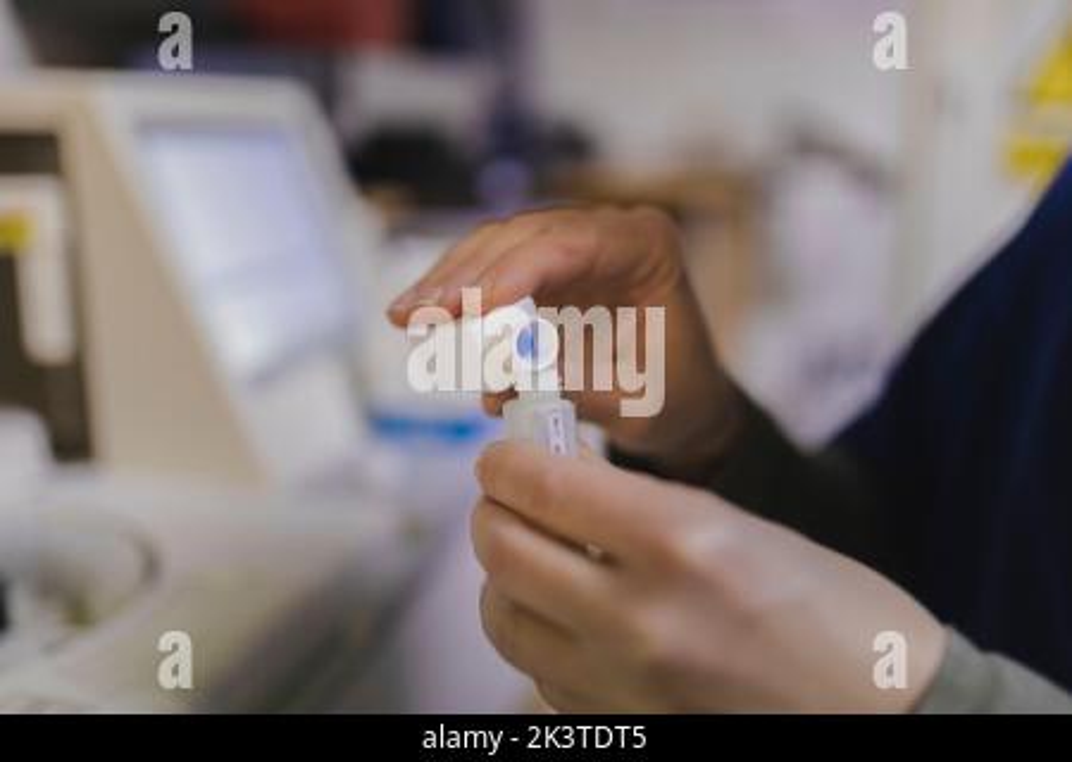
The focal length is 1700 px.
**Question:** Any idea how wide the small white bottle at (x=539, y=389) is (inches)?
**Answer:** 0.8 inches

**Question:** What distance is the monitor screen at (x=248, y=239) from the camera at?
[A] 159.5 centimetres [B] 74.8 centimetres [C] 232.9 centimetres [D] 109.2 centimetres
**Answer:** D

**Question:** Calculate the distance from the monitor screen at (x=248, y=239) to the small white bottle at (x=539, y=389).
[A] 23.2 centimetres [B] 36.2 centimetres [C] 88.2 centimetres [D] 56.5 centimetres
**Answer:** D

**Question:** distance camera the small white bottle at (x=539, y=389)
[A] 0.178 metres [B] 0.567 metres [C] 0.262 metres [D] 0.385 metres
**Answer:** B

